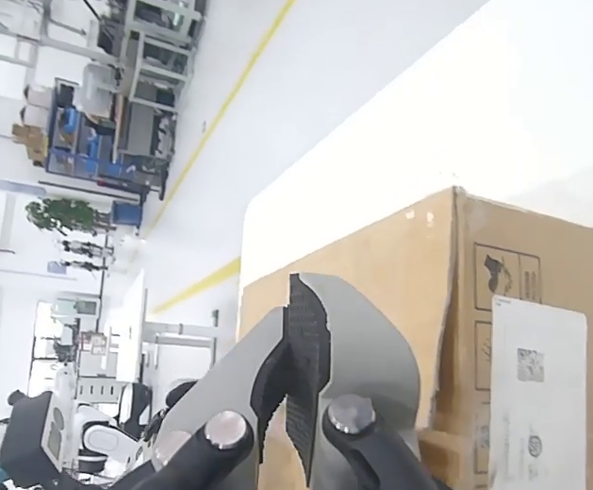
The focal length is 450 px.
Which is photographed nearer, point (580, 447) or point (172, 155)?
point (580, 447)

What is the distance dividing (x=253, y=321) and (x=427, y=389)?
26.8 centimetres

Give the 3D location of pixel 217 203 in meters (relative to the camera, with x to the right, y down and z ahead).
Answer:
(-0.606, -0.294, 3.405)

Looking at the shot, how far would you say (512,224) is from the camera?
230 mm

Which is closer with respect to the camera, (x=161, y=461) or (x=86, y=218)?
(x=161, y=461)

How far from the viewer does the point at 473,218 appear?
0.219 metres

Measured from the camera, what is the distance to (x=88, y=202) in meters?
5.889

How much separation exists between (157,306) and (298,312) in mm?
4864

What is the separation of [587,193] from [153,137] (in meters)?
5.456

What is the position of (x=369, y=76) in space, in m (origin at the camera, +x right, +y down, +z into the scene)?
(0.265, -0.633, 1.800)

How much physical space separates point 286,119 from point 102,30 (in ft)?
10.998

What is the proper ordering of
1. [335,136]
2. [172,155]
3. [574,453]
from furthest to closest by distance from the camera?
[172,155] > [335,136] > [574,453]

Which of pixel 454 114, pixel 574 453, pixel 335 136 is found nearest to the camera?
pixel 574 453

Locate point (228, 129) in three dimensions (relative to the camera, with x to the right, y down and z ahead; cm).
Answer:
(-51.8, -82.8, 344.4)

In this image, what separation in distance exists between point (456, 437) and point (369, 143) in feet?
1.560

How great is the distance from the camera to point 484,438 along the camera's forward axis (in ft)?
0.637

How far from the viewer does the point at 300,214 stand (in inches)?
31.01

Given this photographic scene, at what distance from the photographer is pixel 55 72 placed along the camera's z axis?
18.355 feet

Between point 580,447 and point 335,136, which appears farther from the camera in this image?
point 335,136

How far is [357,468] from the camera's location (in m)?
0.075

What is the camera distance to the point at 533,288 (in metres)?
0.227

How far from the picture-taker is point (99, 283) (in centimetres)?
635.5

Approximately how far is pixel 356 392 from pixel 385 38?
184.1cm
